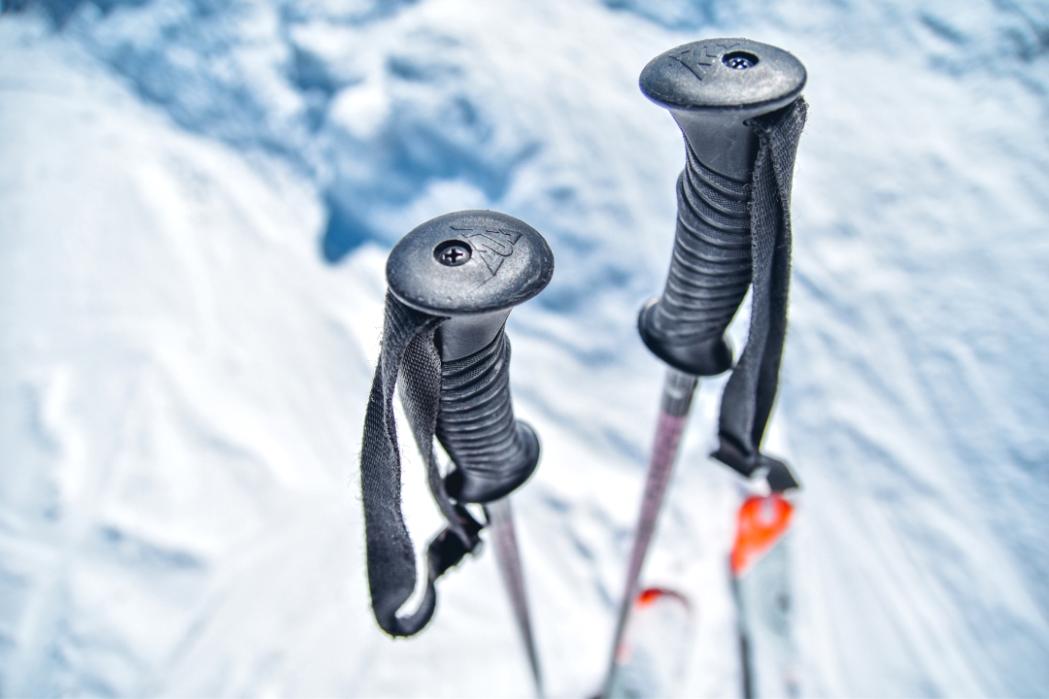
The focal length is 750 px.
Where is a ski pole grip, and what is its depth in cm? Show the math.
Location: (710, 189)
Opposite edges: (689, 372), (732, 39)
Span in the image = √((732 - 689)² + (372 - 39)²) = 336 px
Actual span ≈ 12.1 cm
Distance = focal length · actual span / span in the image = 750 · 12.1 / 336 = 27.0 cm
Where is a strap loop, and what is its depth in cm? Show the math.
Location: (765, 302)
Opposite edges: (747, 475), (785, 107)
Span in the image = √((785 - 747)² + (475 - 107)²) = 370 px
Actual span ≈ 15.0 cm
Distance = focal length · actual span / span in the image = 750 · 15.0 / 370 = 30.4 cm
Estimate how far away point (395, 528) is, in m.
0.309
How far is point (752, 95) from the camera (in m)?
0.240
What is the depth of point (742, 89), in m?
0.242
